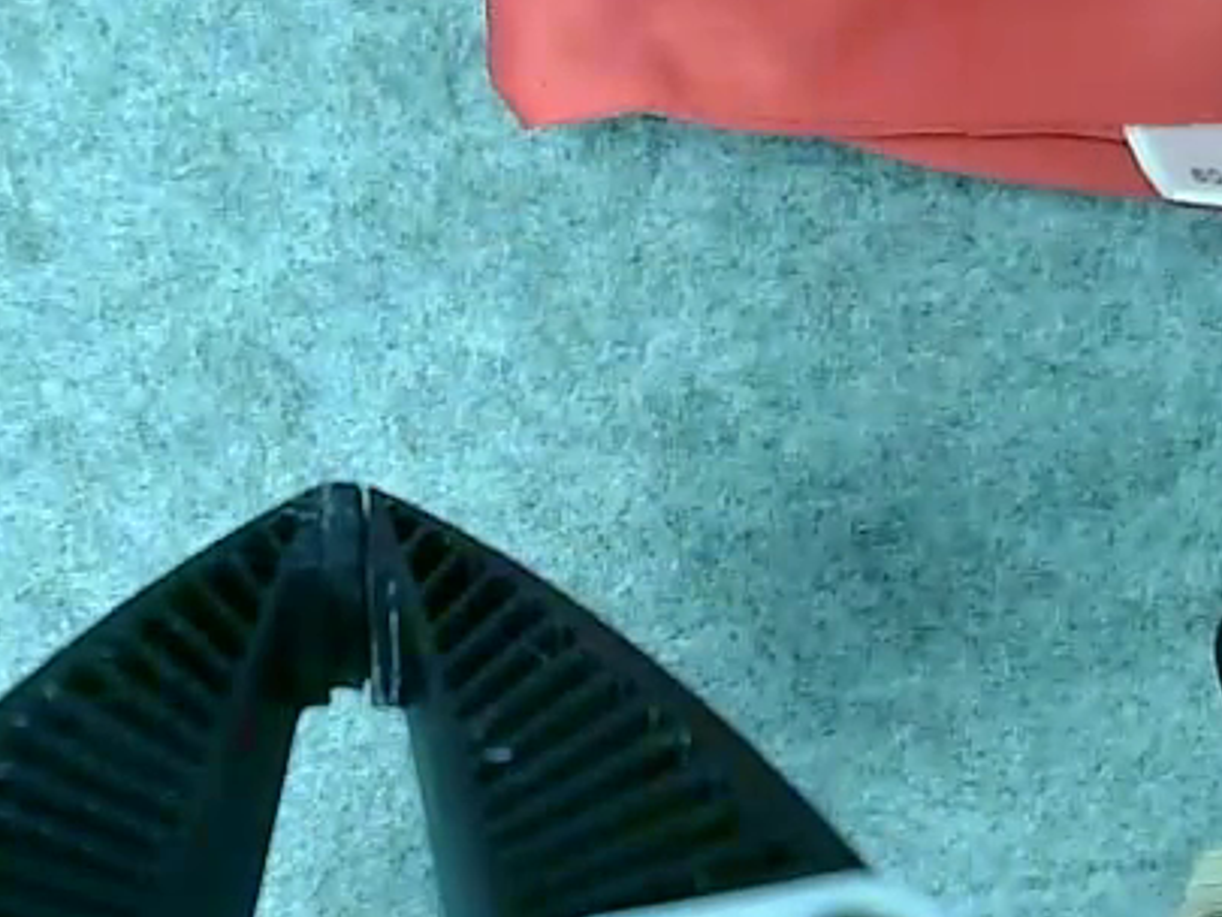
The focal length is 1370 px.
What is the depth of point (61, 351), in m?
0.236
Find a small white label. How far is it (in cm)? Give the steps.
Pixel: (1199, 164)
Edges: (1196, 125), (1196, 206)
Size in pixels = 206 − 125 = 81 px
True size ≈ 1.3 cm
Distance from the camera = focal length × true size / size in pixels = 1370 × 1.3 / 81 = 22.0 cm
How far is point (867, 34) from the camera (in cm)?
20.7
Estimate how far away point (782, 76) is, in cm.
20.8
